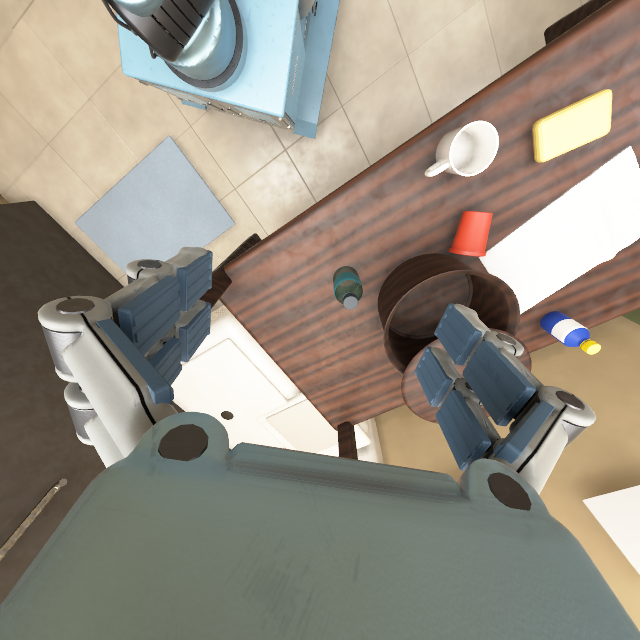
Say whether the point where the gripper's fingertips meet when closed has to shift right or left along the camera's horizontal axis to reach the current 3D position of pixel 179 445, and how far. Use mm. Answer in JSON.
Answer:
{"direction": "left", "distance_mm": 27}

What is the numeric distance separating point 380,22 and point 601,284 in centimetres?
120.6

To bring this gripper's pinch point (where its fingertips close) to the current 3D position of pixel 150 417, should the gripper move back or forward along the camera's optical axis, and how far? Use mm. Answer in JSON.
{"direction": "back", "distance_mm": 92}

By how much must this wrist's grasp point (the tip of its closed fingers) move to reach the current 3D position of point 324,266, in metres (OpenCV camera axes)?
(0.009, -0.135, 0.553)

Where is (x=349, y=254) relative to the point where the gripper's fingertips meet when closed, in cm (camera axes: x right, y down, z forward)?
(7.0, -16.1, 53.7)

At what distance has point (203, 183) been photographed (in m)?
1.319

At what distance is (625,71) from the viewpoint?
1.683 feet

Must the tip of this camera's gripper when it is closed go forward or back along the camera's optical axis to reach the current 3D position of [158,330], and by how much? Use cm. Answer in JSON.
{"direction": "back", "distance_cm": 5.4}

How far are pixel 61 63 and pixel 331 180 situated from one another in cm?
118.5

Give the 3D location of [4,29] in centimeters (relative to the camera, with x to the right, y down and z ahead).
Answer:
(-123.0, -113.2, 107.9)

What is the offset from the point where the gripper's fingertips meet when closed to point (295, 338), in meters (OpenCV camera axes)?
(-0.074, 0.055, 0.660)

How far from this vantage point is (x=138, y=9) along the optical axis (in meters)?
0.408

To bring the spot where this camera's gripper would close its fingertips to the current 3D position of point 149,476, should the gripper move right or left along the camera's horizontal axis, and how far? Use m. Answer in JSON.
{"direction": "left", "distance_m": 0.028}

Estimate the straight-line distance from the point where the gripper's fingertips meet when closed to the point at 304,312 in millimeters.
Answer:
620

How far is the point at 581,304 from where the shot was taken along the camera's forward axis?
2.443 ft

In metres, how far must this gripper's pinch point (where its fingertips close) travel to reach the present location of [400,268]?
0.566

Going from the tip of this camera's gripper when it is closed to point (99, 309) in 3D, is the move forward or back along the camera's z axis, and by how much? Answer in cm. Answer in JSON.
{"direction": "back", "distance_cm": 7.5}

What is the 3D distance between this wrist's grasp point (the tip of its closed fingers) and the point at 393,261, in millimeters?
592

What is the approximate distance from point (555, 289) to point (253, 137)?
1.283 metres

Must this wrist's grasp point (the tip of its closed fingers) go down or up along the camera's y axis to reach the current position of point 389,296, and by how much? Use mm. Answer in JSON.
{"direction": "up", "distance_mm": 53}
